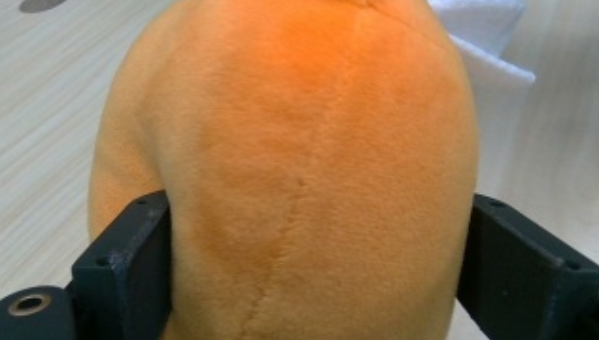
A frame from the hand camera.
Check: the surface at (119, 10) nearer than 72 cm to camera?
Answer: yes
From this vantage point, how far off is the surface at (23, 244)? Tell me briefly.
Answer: About 19.3 cm from the camera.
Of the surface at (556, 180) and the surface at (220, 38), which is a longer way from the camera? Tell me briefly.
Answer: the surface at (556, 180)
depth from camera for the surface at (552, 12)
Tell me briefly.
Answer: Depth: 27.9 cm.
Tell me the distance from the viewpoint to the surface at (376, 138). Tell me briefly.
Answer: I'd estimate 6.7 cm.
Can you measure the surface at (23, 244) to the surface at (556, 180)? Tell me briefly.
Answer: My estimate is 25.5 cm.
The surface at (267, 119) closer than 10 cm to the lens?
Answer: yes
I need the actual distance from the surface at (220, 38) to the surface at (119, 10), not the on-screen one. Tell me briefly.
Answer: 33.2 cm
